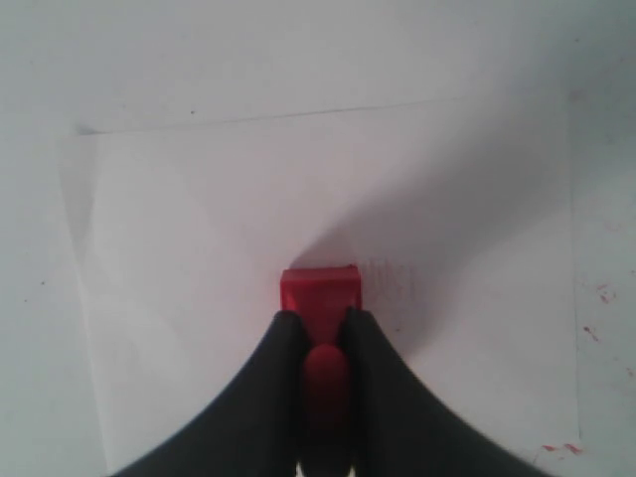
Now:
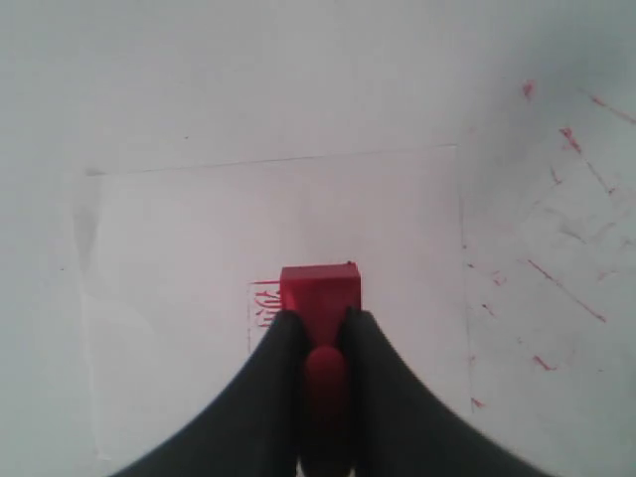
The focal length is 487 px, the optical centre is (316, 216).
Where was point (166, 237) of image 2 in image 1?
[155, 225]
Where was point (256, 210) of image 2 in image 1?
[286, 185]
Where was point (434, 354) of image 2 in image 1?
[544, 390]
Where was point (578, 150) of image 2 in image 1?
out of view
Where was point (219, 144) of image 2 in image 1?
[228, 85]
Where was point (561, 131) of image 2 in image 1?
out of view
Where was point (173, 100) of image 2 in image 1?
[156, 17]
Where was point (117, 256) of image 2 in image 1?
[86, 254]
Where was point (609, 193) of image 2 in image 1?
out of view
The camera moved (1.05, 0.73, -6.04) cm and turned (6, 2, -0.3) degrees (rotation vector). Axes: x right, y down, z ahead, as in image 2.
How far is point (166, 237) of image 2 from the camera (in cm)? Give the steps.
Same point in image 1: (155, 225)
Lens distortion: small
Without the rotation = (155, 225) rotated by (-6, -2, 0.3) degrees = (134, 276)
Shift in y = 276 - 237 = 39 px
Pixels from centre = 276 - 216 = 60 px
Depth = (focal length * move down - pixels from centre * move ahead) / shift = (487 * 0.73 - 60 * (-6.04)) / 39 = (355.51 - (-362.4)) / 39 = 717.91 / 39 = 18.4 cm
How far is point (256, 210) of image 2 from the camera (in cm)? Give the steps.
Same point in image 1: (286, 185)
Lens distortion: small
Without the rotation = (286, 185) rotated by (-6, -2, 0.3) degrees = (269, 236)
Shift in y = 236 - 210 = 26 px
Pixels from centre = 236 - 216 = 20 px
Depth = (focal length * move down - pixels from centre * move ahead) / shift = (487 * 0.73 - 20 * (-6.04)) / 26 = (355.51 - (-120.8)) / 26 = 476.31 / 26 = 18.3 cm
